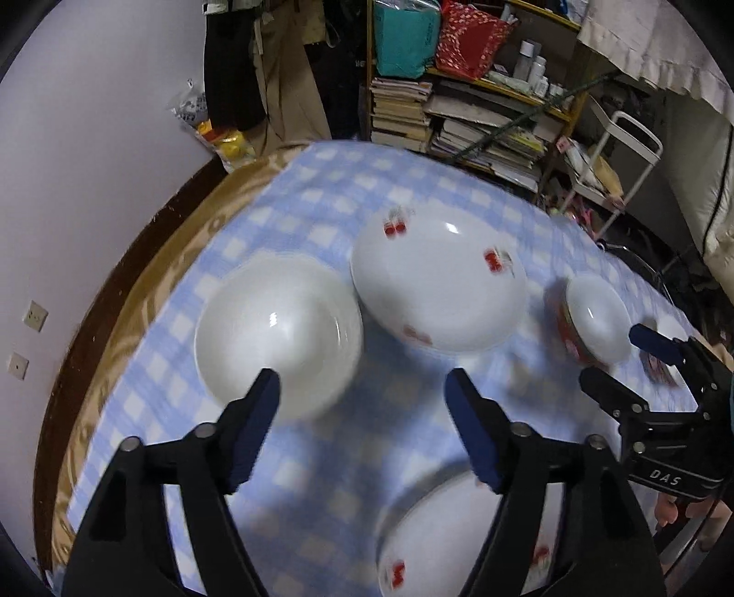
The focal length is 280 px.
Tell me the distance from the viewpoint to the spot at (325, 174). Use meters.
The camera is 0.378m from the spot at (325, 174).
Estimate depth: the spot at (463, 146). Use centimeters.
Estimated at 83.7cm.
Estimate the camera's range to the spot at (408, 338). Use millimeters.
That's 236mm.
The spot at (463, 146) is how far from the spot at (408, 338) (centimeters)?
Close to 87.8cm.
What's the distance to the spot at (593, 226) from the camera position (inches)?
34.8in or so.
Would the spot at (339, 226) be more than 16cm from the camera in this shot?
yep
